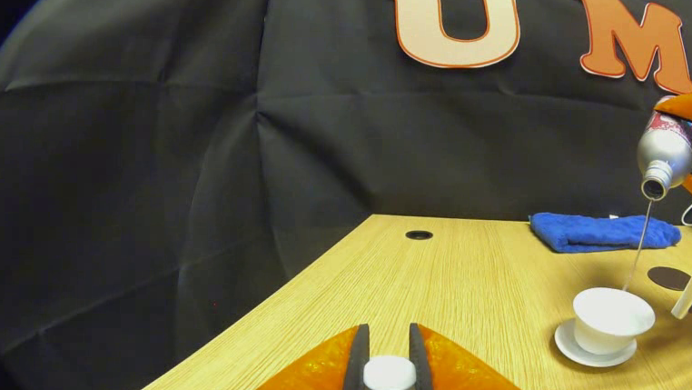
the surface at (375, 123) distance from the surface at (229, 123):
13 inches
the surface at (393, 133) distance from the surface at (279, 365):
22 inches
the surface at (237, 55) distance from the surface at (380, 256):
22 inches
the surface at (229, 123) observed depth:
22 inches
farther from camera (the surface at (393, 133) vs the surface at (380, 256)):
The surface at (393, 133)
